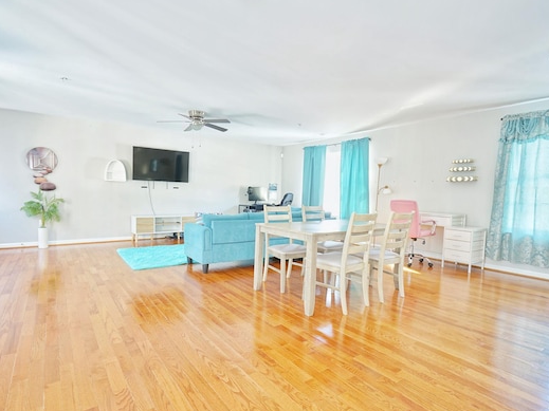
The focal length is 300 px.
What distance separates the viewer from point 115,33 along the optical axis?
255cm

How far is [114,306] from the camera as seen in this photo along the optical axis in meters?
2.78

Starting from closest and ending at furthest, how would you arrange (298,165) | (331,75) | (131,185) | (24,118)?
1. (331,75)
2. (24,118)
3. (131,185)
4. (298,165)

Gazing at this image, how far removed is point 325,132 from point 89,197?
5250 millimetres

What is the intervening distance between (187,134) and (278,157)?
113 inches

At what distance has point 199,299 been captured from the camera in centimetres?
306

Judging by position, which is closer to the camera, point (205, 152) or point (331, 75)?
point (331, 75)

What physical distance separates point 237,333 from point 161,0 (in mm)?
2531

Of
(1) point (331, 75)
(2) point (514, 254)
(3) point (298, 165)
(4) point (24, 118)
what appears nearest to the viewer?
(1) point (331, 75)

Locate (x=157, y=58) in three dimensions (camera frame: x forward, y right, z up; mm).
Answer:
(3053, -1203, 1500)

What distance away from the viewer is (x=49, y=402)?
1.51m

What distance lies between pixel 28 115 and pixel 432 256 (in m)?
7.85

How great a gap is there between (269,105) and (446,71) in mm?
2421

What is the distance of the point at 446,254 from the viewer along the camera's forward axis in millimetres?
4760

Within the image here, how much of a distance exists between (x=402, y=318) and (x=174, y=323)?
2.05 m

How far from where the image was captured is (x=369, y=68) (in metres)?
3.23

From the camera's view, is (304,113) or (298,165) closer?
(304,113)

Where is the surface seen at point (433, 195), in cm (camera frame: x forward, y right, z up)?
(546, 285, 17)

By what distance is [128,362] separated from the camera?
189 cm

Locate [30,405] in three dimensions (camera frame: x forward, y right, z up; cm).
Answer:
(148, -126, -103)

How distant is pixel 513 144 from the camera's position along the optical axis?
452cm

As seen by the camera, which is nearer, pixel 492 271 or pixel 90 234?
pixel 492 271

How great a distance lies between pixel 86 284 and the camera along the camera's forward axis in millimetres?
3402
